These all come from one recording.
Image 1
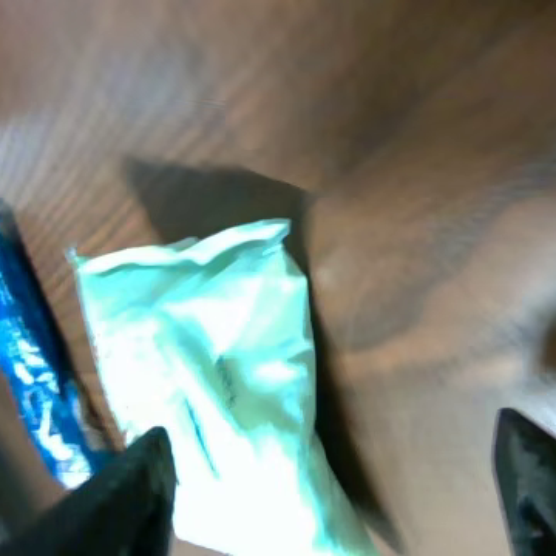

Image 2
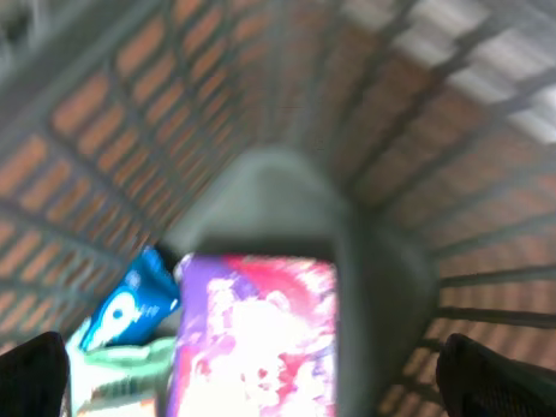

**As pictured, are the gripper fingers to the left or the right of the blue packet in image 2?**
right

